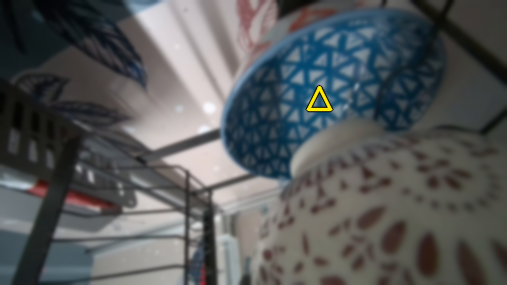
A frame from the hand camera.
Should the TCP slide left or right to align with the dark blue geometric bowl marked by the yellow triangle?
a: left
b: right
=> b
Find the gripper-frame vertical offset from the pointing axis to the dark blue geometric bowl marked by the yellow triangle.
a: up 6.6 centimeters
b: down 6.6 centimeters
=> a
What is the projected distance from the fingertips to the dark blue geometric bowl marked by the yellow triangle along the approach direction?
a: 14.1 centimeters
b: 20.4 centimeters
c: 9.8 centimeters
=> c
